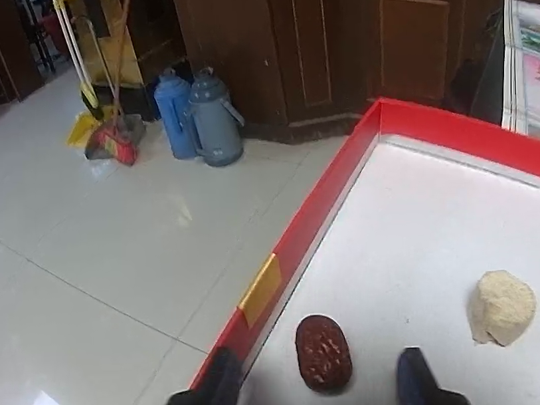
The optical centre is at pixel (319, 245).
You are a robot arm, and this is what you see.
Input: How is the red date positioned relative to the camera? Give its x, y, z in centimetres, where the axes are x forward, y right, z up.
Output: 12.8, 0.2, -3.3
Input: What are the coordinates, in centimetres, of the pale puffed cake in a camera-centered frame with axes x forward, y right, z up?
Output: 13.2, 6.4, -2.1
